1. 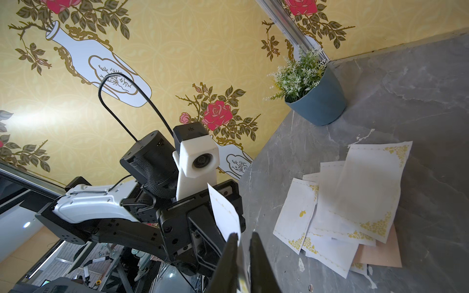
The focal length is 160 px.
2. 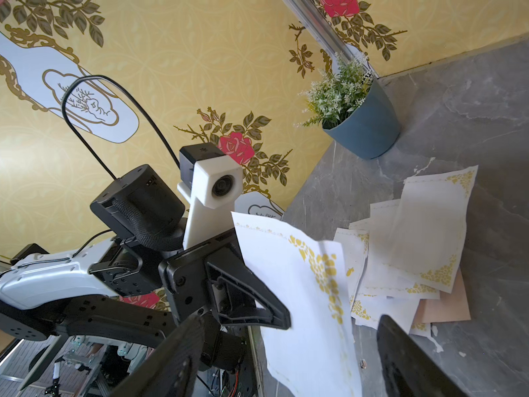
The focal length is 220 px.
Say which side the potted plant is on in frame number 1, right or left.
right
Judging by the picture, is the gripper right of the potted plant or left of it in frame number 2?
left
